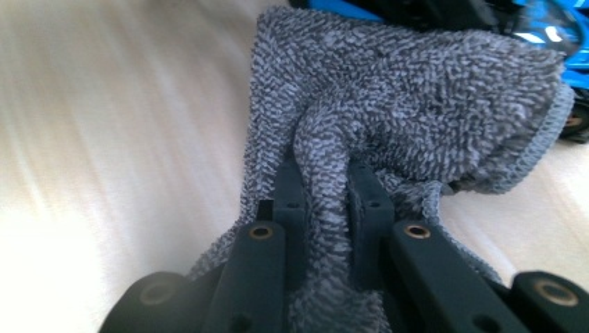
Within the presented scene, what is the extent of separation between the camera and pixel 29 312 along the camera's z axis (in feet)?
0.371

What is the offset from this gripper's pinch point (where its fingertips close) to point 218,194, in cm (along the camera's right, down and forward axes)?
(-4.0, 0.5, 1.2)

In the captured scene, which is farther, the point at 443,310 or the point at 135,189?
the point at 135,189

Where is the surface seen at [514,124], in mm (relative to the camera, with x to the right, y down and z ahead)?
(53, -10, 72)

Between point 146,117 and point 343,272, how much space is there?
4.37 inches

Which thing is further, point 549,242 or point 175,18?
point 175,18

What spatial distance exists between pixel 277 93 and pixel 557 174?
0.122 metres

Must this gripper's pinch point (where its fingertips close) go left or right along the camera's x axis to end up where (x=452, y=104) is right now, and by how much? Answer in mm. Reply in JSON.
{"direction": "right", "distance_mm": 32}

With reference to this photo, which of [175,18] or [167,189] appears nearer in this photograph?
[167,189]

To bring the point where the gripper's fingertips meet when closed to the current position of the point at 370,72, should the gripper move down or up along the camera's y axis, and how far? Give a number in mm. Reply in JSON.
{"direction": "up", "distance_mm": 34}

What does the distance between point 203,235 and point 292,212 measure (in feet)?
0.211

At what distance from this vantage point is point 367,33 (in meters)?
0.090

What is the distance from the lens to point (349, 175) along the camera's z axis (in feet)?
0.271

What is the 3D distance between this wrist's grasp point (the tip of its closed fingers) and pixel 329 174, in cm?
3.1

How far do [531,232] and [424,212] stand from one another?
72 mm

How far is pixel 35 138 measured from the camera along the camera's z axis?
13.4 cm

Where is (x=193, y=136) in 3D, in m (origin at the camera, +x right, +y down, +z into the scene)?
(-0.044, -0.013, 0.133)

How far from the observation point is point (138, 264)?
0.117 m

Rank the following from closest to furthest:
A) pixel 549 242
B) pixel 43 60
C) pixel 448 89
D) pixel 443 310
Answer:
pixel 443 310 → pixel 448 89 → pixel 549 242 → pixel 43 60

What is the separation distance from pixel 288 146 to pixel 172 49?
94mm

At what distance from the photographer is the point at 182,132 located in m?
0.133

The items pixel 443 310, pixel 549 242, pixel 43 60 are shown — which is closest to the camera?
pixel 443 310

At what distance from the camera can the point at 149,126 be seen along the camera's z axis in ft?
0.442

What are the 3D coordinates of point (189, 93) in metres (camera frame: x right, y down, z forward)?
(-0.048, -0.033, 0.139)

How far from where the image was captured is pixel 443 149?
7.8 cm

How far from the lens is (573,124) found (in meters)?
0.118
